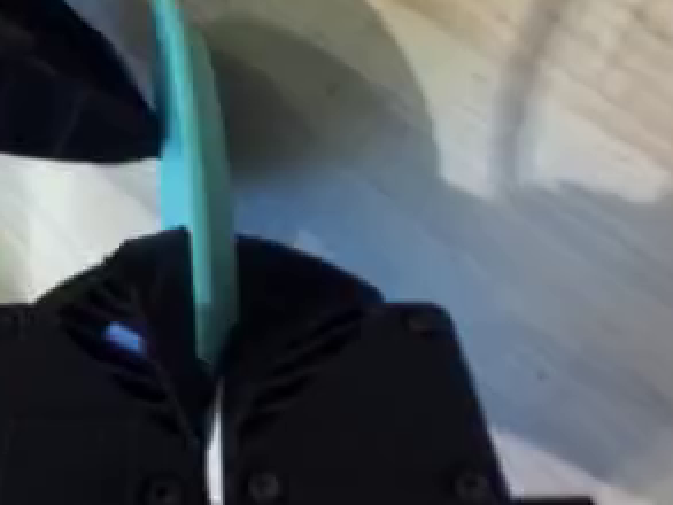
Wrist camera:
The image puts pixel <283, 120> at a depth of 22.6 centimeters.
Pixel <527, 95> lies at roughly 18.4 centimeters from the camera.
Pixel <637, 12> appears at a camera distance of 16.4 centimeters.
Pixel <421, 136> is at a depth of 20.3 centimeters.
In this image, the depth of pixel <138, 118> is roughly 22.6 centimeters.
The z-distance from the camera to pixel <240, 221> is 25.3 centimeters.
The z-distance from the camera to pixel <51, 127> is 20.4 centimeters.
